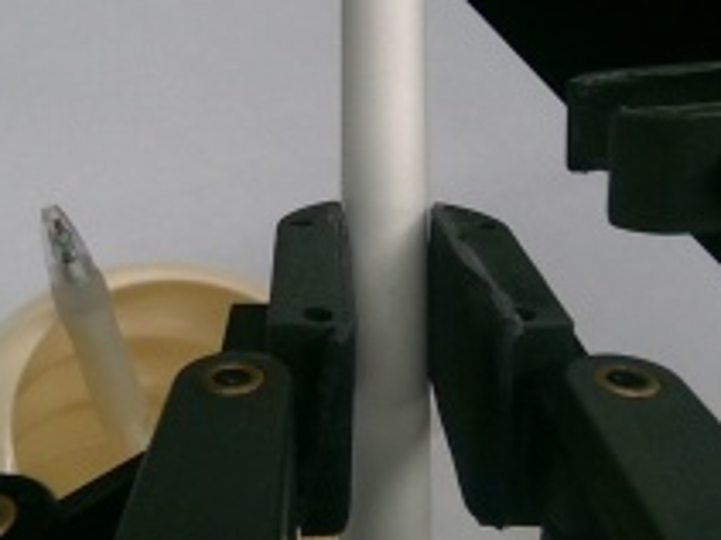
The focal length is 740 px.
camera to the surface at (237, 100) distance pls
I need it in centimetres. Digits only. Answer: 39.3
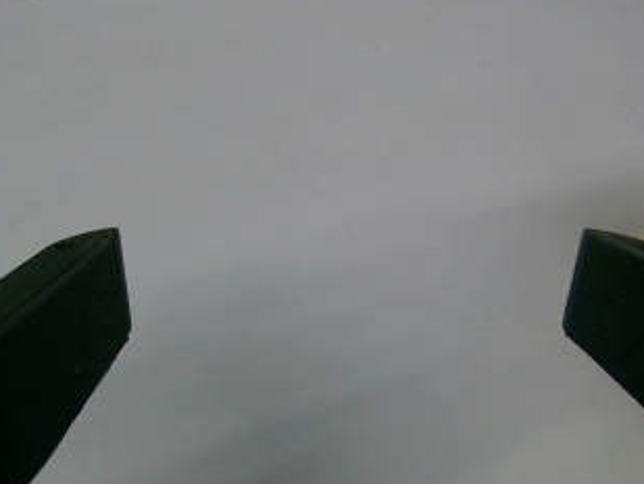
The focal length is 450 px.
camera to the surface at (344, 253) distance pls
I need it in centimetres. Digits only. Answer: 18.6
